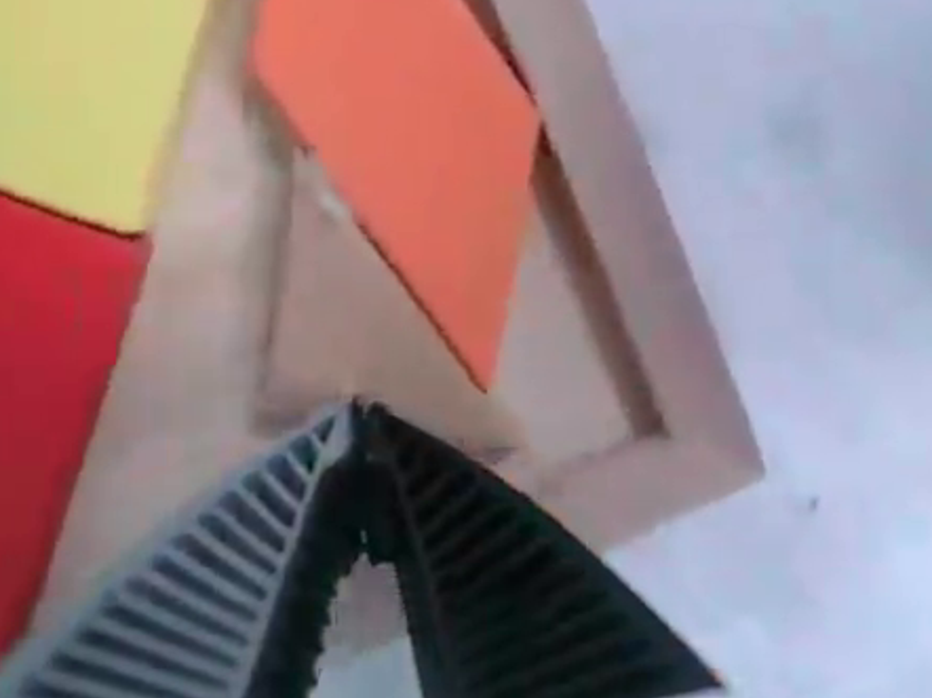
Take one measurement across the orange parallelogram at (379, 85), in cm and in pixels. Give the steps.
True size ≈ 2.4 cm
Endpoints: (297, 138), (478, 22)
Size in pixels = sqrt((478 - 297)^2 + (138 - 22)^2) = 215 px
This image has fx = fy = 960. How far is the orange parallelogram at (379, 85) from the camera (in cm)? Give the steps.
Distance from the camera = focal length * true size / size in pixels = 960 * 2.4 / 215 = 10.7 cm
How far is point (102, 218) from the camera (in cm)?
10.8
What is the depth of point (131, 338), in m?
0.115
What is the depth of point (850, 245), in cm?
11.7
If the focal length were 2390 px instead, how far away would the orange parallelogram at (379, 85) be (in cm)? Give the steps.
Distance from the camera = focal length * true size / size in pixels = 2390 * 2.4 / 215 = 26.7 cm
